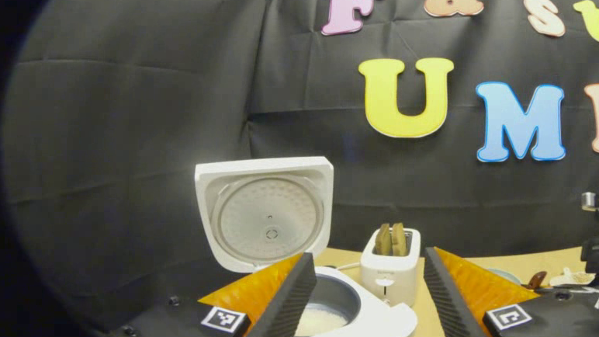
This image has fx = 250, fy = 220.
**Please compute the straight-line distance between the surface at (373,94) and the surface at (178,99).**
74.7 cm

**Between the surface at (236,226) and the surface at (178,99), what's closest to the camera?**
the surface at (236,226)

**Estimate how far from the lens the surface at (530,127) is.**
56.1 cm

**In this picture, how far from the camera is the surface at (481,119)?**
66.8 cm

